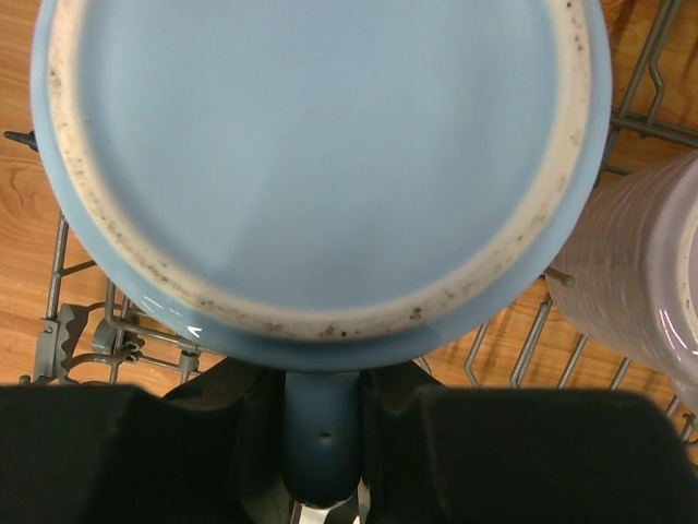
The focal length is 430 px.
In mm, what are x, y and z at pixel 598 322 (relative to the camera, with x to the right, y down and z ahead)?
(112, 28, 187)

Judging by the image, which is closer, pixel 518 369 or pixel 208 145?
pixel 208 145

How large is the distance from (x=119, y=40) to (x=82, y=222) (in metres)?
0.032

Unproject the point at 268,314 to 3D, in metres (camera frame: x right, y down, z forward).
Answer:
(-0.013, 0.009, 0.070)

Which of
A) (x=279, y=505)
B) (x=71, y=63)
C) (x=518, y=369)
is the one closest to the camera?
(x=71, y=63)

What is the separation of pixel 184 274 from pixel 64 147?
0.028m

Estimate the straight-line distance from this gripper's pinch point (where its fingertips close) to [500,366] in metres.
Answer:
0.189

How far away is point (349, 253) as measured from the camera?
0.233ft

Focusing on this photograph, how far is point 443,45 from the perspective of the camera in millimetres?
71

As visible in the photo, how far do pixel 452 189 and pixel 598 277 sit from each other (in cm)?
13.7

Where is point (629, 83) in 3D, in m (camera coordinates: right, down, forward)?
(0.154, -0.095, 0.228)

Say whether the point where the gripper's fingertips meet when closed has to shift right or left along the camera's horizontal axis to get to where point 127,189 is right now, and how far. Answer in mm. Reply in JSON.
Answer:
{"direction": "left", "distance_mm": 30}

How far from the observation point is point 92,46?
7.0cm

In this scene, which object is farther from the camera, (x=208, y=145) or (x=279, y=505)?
(x=279, y=505)

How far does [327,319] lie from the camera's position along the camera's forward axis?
0.069 metres

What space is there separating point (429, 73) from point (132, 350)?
264mm

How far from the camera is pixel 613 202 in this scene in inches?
7.09

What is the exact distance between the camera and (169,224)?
2.81 inches

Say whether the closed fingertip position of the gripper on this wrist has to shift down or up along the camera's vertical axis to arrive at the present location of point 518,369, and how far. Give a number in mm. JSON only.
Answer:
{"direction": "down", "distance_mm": 55}

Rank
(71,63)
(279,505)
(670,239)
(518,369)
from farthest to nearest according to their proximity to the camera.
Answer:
(518,369), (670,239), (279,505), (71,63)

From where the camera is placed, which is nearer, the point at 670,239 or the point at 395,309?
the point at 395,309

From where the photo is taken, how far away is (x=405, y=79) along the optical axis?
7.2 cm

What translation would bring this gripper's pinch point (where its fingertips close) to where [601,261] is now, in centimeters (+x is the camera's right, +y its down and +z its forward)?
(11.1, -1.9, 2.3)

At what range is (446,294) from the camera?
6.9 cm

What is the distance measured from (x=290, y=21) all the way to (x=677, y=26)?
0.913ft

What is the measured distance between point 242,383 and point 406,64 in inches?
2.54

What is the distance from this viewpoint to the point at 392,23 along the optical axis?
0.073 meters
